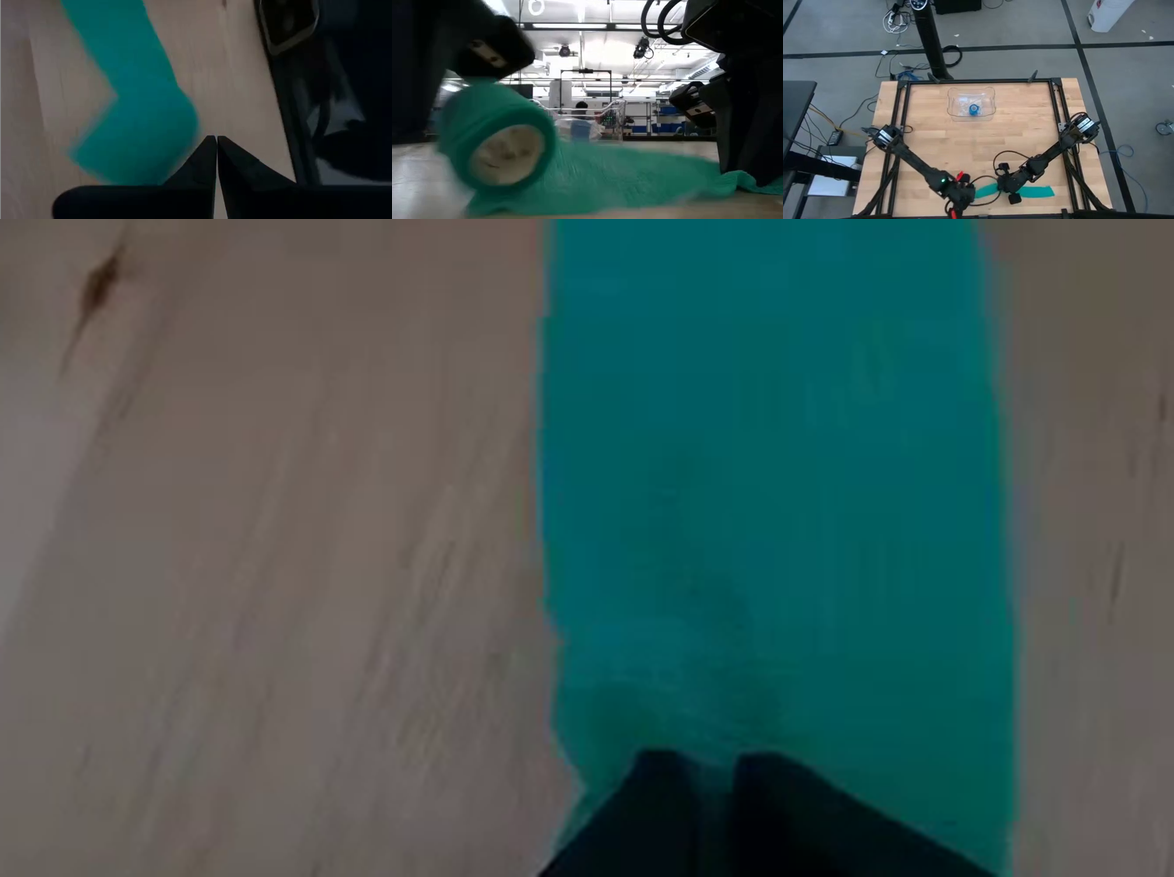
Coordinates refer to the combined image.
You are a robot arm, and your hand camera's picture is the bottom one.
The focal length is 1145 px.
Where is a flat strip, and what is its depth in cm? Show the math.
Location: (783, 703)
Endpoints: (544, 425), (998, 425)
Apparent size = 998 - 544 = 454 px
True size: about 4.2 cm
Depth = focal length * true size / apparent size = 1145 * 4.2 / 454 = 10.6 cm
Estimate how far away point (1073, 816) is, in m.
0.09
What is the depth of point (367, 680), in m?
0.10
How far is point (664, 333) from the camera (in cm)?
10.9
